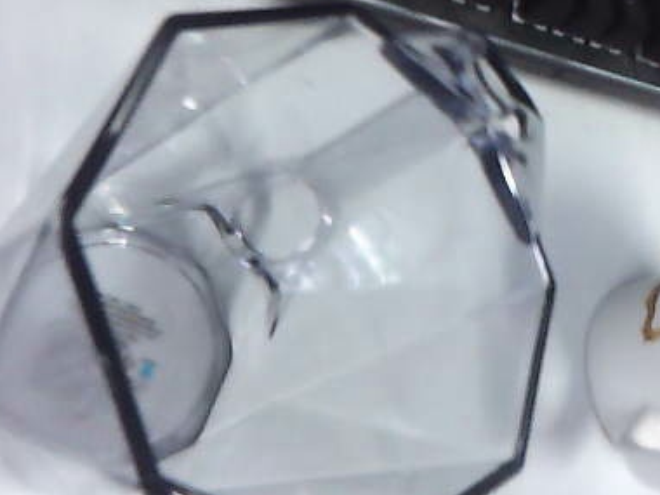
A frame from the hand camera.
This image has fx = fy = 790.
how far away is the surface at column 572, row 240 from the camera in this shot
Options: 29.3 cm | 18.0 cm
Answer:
29.3 cm
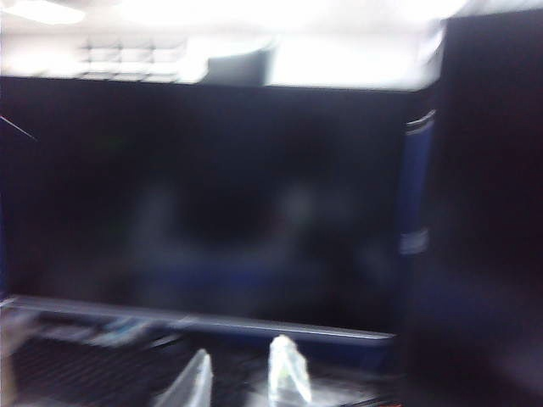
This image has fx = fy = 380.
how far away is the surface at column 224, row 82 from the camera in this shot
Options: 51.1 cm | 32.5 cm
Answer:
51.1 cm
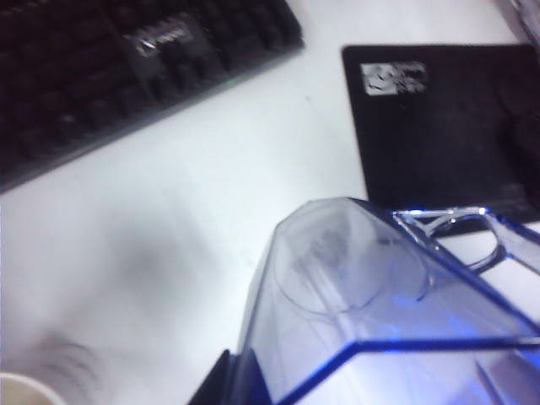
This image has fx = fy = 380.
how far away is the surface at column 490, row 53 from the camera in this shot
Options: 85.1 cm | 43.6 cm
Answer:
43.6 cm
